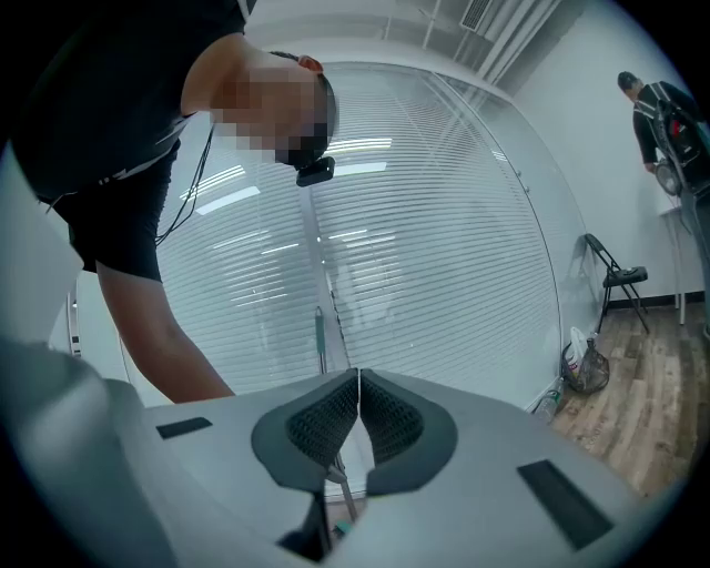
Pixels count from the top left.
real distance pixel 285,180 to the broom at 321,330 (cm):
49.3
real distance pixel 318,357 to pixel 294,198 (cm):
49.0
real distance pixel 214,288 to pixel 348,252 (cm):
43.6
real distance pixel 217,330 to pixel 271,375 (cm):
21.9
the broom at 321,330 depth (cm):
45.3
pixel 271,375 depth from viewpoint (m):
0.434
